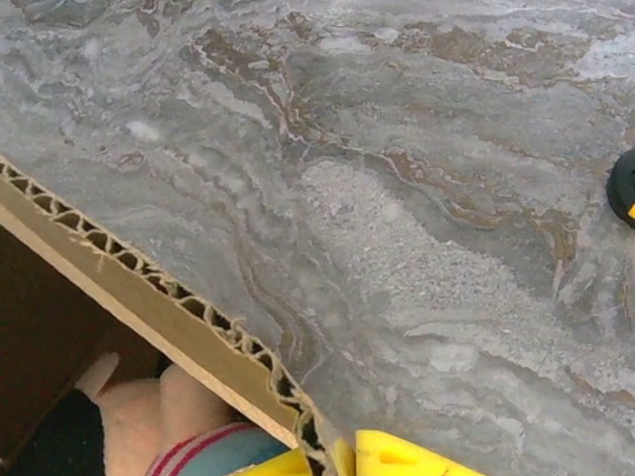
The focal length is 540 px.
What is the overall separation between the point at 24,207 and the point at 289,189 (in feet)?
0.79

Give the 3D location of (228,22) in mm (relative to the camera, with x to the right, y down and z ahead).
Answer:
(-68, -165, 423)

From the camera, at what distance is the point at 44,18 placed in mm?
491

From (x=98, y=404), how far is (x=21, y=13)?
426 millimetres

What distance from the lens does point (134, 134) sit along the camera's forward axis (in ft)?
1.32

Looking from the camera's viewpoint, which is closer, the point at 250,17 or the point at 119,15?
the point at 250,17

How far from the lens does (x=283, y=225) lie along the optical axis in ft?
1.10

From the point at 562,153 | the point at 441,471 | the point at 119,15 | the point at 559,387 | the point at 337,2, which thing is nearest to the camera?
the point at 441,471

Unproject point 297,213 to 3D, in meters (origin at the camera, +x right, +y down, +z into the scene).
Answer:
(-0.012, -0.015, 0.337)

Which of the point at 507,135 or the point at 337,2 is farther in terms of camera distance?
the point at 337,2

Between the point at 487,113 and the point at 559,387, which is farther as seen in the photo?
the point at 487,113

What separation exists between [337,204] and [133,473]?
0.19 meters

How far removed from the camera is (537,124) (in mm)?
314

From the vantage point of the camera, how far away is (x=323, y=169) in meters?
0.34

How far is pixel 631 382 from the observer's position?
246mm

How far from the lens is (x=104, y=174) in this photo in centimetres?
39.6

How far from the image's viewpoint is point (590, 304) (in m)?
0.27

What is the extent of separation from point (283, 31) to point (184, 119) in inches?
3.84

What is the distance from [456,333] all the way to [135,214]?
8.95 inches

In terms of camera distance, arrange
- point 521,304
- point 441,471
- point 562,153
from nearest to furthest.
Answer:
1. point 441,471
2. point 521,304
3. point 562,153

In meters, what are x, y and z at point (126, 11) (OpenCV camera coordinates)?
(-0.159, -0.189, 0.463)

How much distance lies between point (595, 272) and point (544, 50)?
0.15 m

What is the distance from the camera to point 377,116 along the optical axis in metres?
0.35
